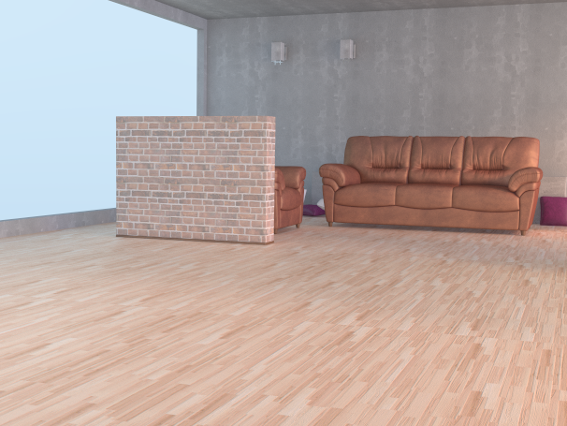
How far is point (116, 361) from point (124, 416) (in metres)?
0.63

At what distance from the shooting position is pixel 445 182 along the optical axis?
8799mm

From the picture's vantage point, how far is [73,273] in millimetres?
5074

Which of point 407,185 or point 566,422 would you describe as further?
point 407,185

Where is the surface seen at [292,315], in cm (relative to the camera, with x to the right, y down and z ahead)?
(4, 48, 390)

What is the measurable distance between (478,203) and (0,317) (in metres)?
5.45

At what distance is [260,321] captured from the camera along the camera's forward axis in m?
3.74

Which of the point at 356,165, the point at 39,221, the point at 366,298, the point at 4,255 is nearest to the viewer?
the point at 366,298

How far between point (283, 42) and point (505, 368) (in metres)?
8.03

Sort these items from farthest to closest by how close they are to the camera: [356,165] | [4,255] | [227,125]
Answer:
[356,165] > [227,125] > [4,255]

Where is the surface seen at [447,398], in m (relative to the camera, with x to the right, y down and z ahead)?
(0.52, 0.58, 2.61)

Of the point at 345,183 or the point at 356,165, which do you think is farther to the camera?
the point at 356,165

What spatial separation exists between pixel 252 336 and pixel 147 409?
1.04 m

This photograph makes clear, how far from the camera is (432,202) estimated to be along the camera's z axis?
826 centimetres

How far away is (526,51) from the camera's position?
31.4 ft

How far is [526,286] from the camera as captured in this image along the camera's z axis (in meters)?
4.88

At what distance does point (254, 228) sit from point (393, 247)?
1.15m

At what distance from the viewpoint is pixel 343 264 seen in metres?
5.73

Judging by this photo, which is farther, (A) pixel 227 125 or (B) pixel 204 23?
(B) pixel 204 23

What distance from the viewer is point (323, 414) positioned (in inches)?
95.4

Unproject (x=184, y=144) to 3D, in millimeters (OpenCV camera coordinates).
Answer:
(-838, -578, 7029)

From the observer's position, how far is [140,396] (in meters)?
2.56

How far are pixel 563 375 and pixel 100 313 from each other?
207 cm
